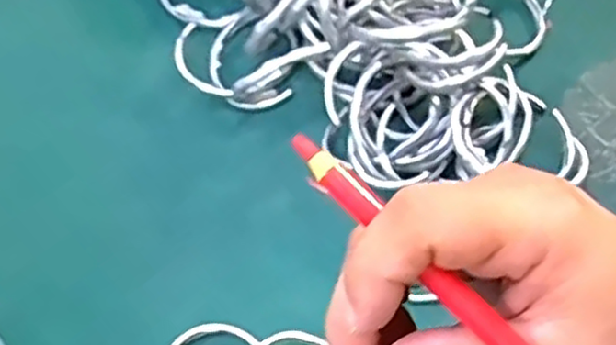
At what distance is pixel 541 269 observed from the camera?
0.186 meters

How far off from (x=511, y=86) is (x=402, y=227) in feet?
0.702

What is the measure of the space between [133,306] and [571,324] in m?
0.253

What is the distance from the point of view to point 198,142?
1.348 ft

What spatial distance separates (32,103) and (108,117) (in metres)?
0.051

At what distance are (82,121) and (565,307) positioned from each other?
1.038ft

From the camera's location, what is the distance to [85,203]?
15.99 inches

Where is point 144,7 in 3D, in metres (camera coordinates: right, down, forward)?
(-0.094, -0.095, 0.461)

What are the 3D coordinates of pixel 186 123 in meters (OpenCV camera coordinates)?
(-0.065, -0.025, 0.417)

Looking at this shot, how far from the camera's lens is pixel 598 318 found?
0.188 meters

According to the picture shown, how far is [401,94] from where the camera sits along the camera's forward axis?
0.387 meters

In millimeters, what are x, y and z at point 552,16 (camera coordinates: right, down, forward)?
(139, -88, 402)

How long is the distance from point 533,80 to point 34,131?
0.921 feet

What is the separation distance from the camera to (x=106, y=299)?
38.3 cm

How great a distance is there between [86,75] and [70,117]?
0.093 feet

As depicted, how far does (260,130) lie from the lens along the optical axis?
0.408 m

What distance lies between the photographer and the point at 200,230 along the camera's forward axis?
0.392 m

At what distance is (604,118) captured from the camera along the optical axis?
370 mm
